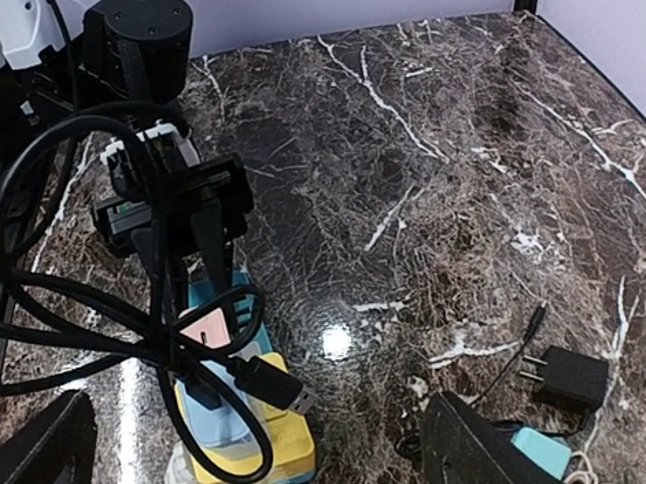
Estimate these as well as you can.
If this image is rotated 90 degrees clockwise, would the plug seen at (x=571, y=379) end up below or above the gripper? below
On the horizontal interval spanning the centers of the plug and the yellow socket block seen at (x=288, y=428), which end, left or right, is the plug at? right
